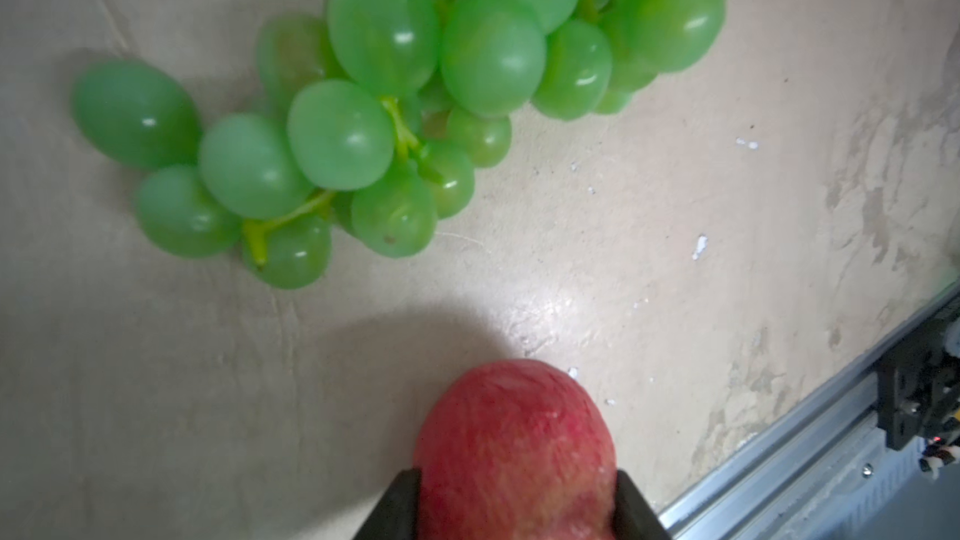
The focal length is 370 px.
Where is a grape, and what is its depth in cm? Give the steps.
Position in the image: (373, 74)
Edge pixels: (333, 49), (435, 11)
Span in pixels = √((435 − 333)² + (49 − 11)²) = 109 px
Actual span ≈ 1.8 cm
Distance from the camera = focal length × actual span ÷ span in pixels = 370 × 1.8 ÷ 109 = 6.1 cm
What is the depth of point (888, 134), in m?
0.22
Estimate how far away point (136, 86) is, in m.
0.07
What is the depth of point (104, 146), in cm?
7.2
